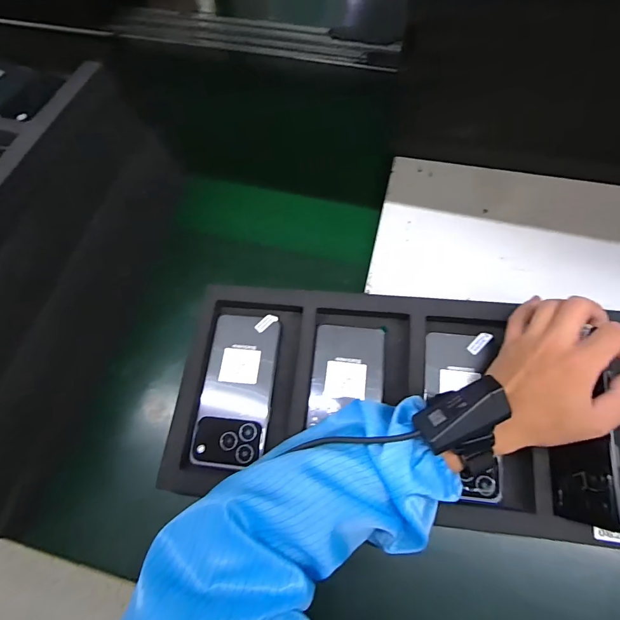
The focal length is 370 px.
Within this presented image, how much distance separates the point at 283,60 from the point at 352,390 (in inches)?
26.54

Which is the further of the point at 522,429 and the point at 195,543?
the point at 522,429

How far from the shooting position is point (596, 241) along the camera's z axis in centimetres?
46.8

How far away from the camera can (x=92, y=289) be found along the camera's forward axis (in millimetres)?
425

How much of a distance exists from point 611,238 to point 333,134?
21.73 inches

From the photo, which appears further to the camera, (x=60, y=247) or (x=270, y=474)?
(x=60, y=247)

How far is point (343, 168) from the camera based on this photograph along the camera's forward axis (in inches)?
32.45

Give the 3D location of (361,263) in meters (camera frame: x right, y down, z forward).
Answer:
(0.064, -0.058, 0.463)

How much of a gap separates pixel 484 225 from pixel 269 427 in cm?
37.1

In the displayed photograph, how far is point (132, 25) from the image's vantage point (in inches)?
29.63

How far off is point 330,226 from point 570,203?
12.50 inches

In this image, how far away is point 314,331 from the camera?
0.407 metres

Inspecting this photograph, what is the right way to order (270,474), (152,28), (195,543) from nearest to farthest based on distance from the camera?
1. (195,543)
2. (270,474)
3. (152,28)

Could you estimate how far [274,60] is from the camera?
72.7 cm

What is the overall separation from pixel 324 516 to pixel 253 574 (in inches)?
2.37

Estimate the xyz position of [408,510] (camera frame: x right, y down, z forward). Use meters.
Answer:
(0.075, 0.154, 0.285)

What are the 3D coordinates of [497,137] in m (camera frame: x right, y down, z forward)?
(0.251, -0.232, 0.499)

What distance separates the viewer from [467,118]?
0.511m

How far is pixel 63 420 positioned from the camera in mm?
415

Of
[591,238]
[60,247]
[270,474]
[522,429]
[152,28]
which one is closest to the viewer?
[270,474]

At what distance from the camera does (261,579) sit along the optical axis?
0.831ft

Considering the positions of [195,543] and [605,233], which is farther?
[605,233]

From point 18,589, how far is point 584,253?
170.9 cm
